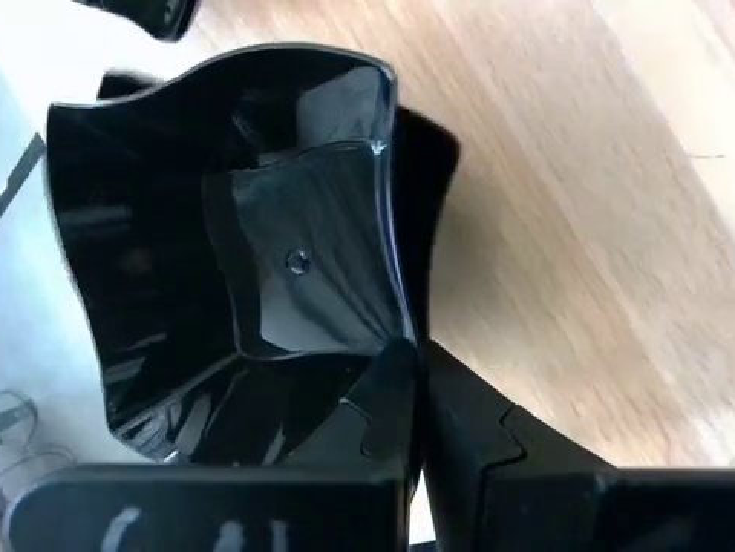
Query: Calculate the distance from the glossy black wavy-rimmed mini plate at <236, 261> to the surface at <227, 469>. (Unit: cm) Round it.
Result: It's about 9 cm.
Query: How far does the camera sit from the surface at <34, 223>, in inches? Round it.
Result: That's 78 in.
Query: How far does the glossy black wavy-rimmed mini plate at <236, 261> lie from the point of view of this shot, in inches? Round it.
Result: It's 5 in away.
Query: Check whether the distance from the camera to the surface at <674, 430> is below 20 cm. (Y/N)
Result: Y
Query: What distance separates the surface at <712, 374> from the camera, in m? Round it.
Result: It's 0.11 m away.
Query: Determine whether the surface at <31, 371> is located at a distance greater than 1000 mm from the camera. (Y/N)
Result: Y
